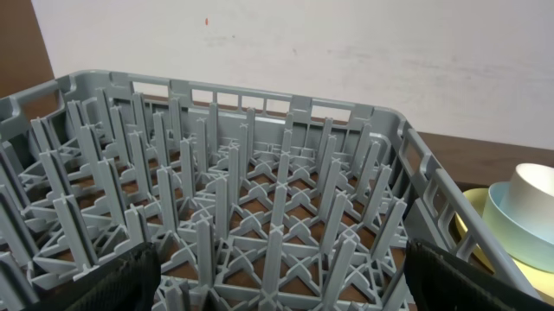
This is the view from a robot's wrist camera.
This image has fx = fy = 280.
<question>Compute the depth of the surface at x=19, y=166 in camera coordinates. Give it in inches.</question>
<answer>13.2</answer>
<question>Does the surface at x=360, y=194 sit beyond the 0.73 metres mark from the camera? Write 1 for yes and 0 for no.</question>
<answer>0</answer>
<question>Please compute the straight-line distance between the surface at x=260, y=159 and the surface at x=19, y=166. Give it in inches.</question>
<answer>11.9</answer>
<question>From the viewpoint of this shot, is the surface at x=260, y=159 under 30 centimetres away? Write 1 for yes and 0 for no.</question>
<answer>0</answer>
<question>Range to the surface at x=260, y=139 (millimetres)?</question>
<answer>457</answer>
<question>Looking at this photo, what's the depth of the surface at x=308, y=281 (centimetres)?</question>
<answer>25.4</answer>
